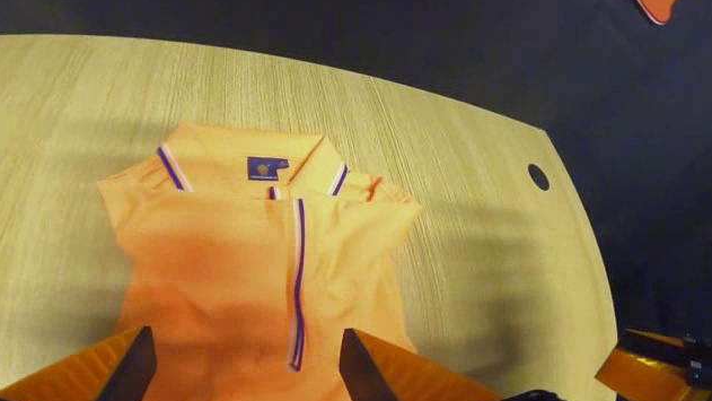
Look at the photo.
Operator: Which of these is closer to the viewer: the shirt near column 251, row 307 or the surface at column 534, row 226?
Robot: the shirt near column 251, row 307
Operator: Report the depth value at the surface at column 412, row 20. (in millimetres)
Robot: roughly 369 millimetres
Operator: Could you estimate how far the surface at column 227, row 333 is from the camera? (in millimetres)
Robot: roughly 230 millimetres
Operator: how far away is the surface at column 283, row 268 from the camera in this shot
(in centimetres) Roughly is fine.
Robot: roughly 27 centimetres
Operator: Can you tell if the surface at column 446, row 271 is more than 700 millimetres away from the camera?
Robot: no
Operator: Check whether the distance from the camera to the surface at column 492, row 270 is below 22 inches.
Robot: yes
